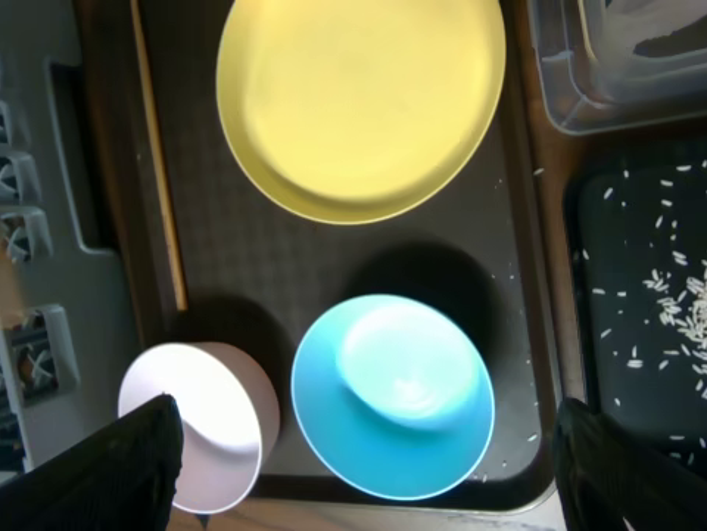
Direction check: does moving the black tray near <274, 266> to the light blue bowl near <389, 384> mean going left or right in the image? Return JSON. Answer: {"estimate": "right"}
Which horizontal side of the small white bowl near <223, 469> does the robot's hand occupy in the photo? Return JSON. Answer: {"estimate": "right"}
To reach the black tray near <274, 266>, which vertical direction in the picture must the light blue bowl near <389, 384> travel? Return JSON. Answer: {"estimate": "up"}
In the camera frame, which vertical direction should the end effector take to avoid the small white bowl near <223, 469>: down or up? Return JSON. Answer: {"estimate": "up"}
